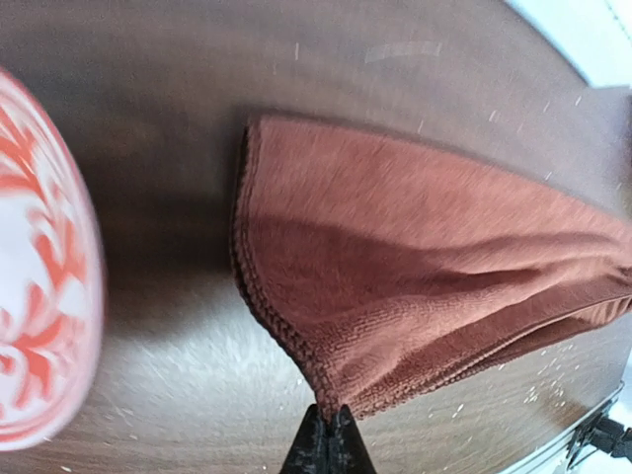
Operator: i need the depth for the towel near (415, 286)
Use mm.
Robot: Estimated at 174 millimetres.
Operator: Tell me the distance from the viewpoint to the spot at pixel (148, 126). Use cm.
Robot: That's 11.7 centimetres.
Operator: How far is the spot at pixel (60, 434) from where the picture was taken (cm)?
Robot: Maybe 11.3 centimetres.
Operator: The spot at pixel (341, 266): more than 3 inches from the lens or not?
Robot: yes
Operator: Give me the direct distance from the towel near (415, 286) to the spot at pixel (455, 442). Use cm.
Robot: About 16.4 centimetres.
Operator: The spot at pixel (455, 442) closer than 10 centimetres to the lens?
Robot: no
